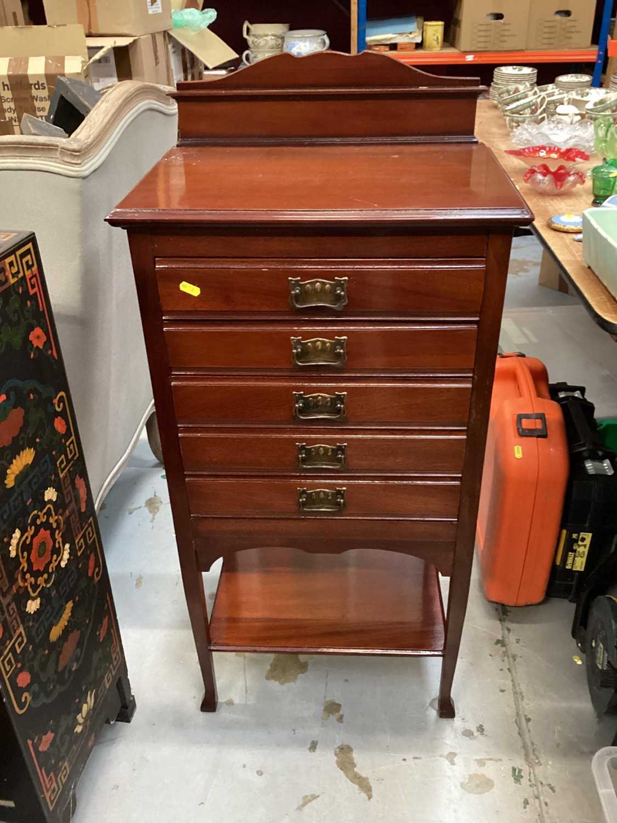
Which one's further back, the orange tool case @ 521,484 or the cardboard box @ 129,59? Reply in plain English. The cardboard box.
Does the mahogany music cabinet @ 325,348 fit in 4 feet of space side to side? Yes
